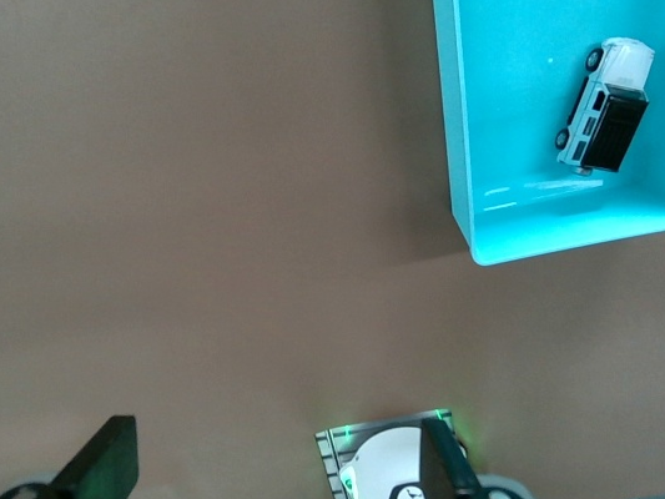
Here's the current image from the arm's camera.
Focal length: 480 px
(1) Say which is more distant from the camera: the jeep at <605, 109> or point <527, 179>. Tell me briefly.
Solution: Point <527, 179>, it's more distant.
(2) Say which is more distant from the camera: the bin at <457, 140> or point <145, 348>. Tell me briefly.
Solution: Point <145, 348>, it's more distant.
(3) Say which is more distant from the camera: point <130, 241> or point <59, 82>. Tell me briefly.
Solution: Point <130, 241>, it's more distant.
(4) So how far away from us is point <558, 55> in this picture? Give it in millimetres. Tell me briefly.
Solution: 495 mm, roughly.
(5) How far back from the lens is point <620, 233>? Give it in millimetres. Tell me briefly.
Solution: It's about 473 mm away.
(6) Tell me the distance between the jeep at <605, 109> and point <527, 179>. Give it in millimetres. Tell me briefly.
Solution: 106 mm
